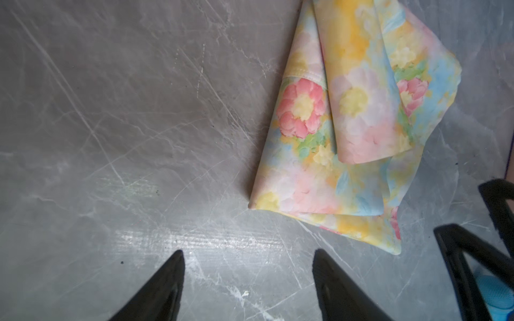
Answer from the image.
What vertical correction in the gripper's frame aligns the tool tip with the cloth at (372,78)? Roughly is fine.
up by 8 cm
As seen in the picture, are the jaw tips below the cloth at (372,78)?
yes
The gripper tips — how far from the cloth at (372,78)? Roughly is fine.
about 15 cm
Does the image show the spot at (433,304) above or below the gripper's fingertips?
below
